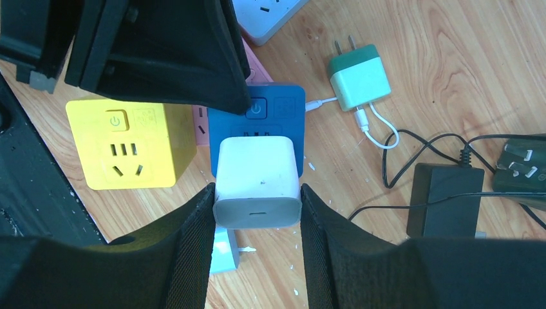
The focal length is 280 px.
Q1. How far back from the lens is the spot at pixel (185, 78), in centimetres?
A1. About 12.9 cm.

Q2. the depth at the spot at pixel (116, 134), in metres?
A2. It's roughly 0.165 m from the lens.

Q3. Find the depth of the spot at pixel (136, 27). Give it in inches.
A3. 4.0 in, roughly.

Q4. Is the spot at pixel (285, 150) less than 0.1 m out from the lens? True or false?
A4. false

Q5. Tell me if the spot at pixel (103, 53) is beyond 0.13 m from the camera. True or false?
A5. false

